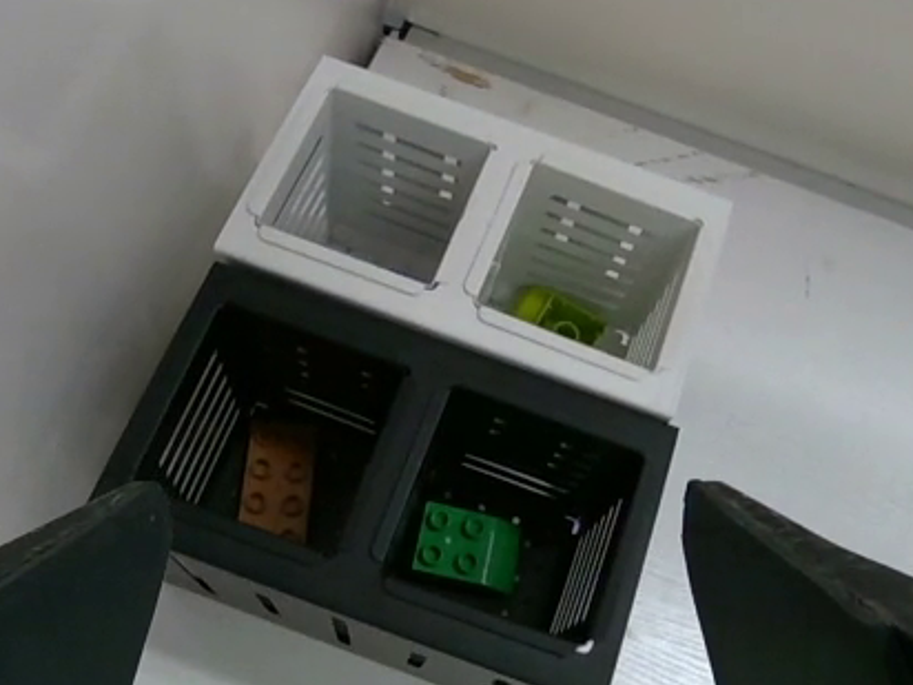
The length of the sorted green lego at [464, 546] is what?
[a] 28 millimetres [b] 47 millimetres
b
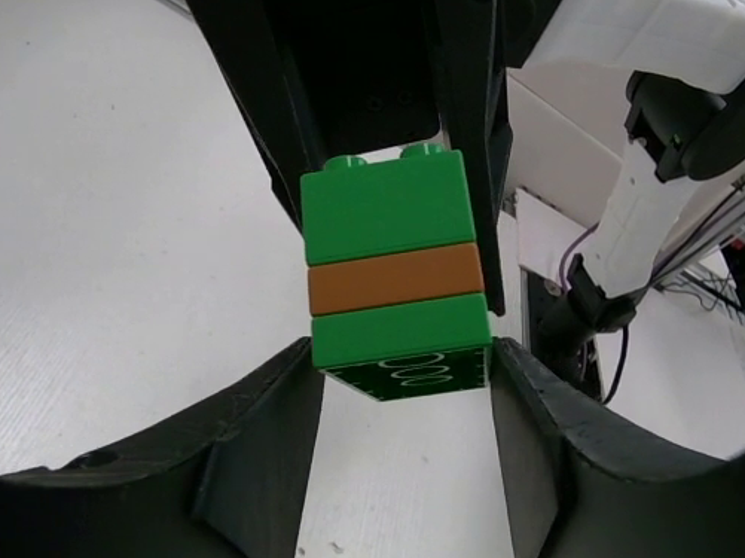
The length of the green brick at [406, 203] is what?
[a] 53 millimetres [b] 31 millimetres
b
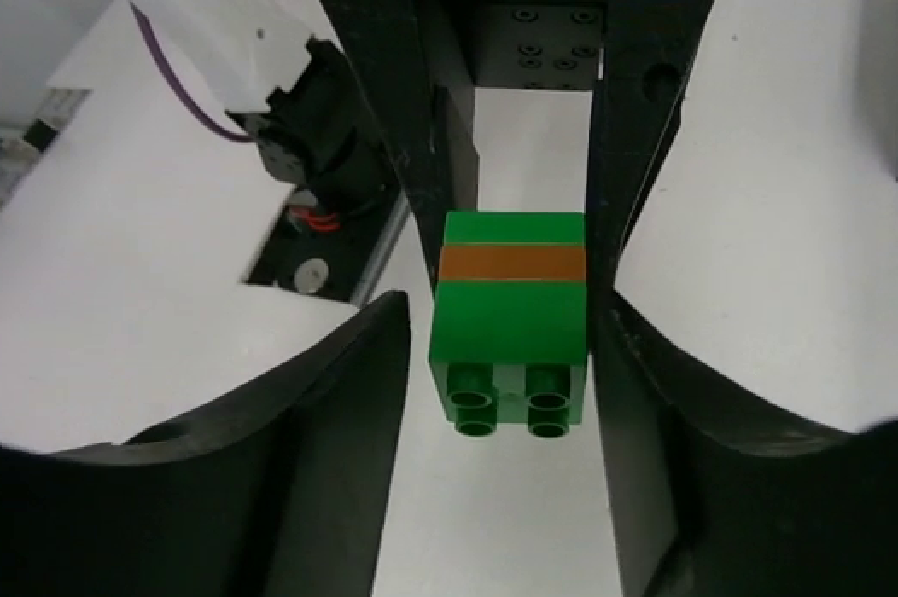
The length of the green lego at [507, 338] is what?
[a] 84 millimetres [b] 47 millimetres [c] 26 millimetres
b
